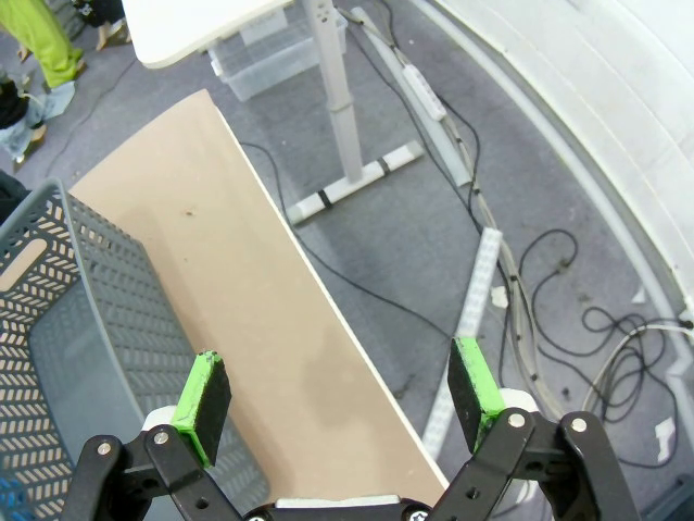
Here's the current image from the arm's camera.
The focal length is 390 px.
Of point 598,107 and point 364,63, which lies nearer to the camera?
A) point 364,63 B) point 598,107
B)
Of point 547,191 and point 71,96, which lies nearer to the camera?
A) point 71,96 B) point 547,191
B)
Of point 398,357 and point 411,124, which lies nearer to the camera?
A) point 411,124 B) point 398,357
B)
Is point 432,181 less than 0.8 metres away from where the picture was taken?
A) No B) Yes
A)
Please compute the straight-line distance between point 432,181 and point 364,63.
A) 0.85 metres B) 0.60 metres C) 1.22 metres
B)
